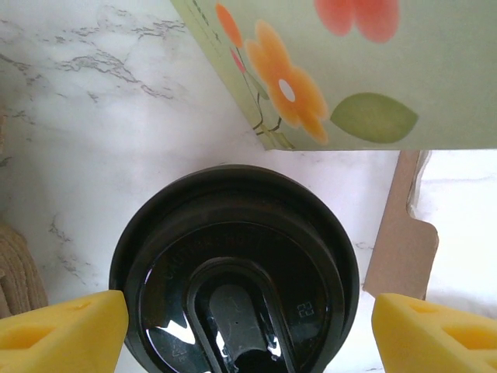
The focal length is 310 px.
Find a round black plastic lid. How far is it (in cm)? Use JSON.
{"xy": [234, 268], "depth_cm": 9.2}
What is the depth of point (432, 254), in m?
0.17
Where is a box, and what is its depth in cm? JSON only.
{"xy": [323, 74], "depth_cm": 7.8}
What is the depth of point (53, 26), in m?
0.17
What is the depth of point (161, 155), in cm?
19.3
